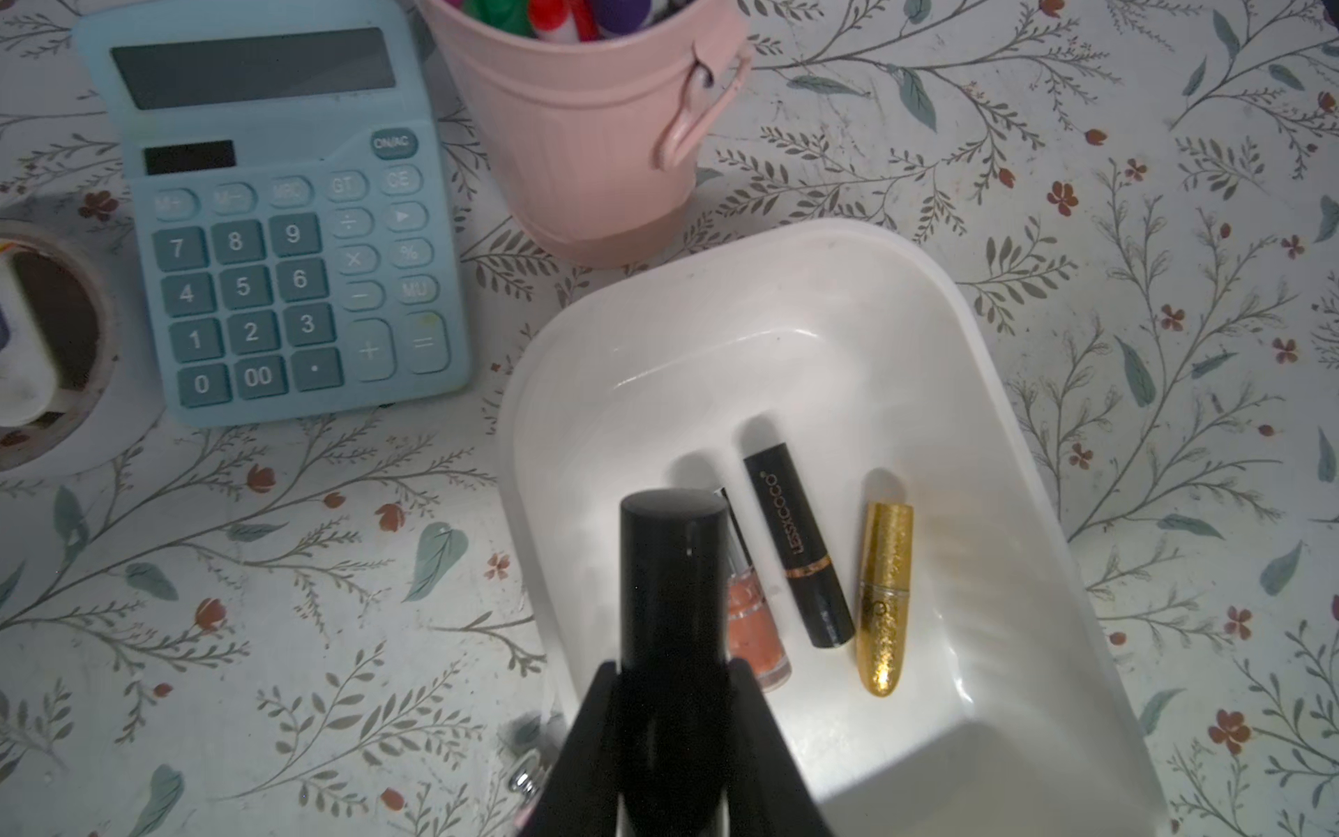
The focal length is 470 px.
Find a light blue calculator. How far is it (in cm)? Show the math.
Position in the image: (267, 100)
Opposite edges: (136, 226), (440, 171)
Size in the image = √((440 − 136)² + (226 − 171)²) = 309 px
True size ≈ 11.6 cm
Depth = focal length × true size / size in the image = 470 × 11.6 / 309 = 17.6 cm
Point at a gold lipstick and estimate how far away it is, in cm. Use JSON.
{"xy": [886, 568], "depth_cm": 19.2}
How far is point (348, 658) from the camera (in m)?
0.191
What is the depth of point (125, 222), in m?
0.202
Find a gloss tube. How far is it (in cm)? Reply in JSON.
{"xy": [816, 588], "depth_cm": 18.8}
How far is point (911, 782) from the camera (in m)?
0.198
